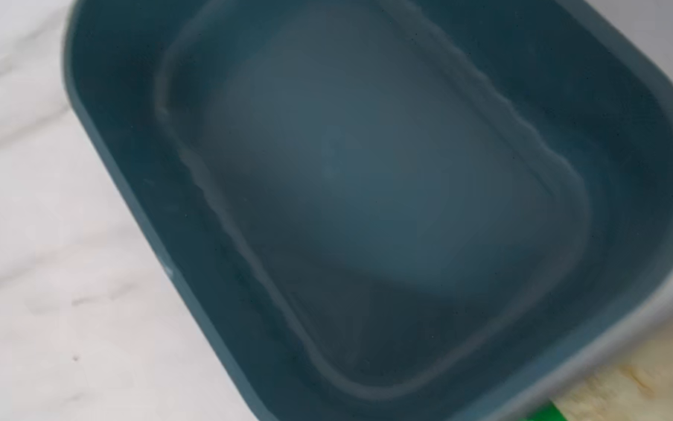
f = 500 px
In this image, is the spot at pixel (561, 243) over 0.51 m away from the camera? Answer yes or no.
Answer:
No.
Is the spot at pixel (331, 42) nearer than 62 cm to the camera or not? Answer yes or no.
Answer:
Yes.
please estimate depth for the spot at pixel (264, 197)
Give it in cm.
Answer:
26.5
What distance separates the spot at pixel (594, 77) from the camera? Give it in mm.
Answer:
195
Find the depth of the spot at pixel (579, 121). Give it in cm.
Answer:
22.2
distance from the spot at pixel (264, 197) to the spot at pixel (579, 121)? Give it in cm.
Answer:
14.3
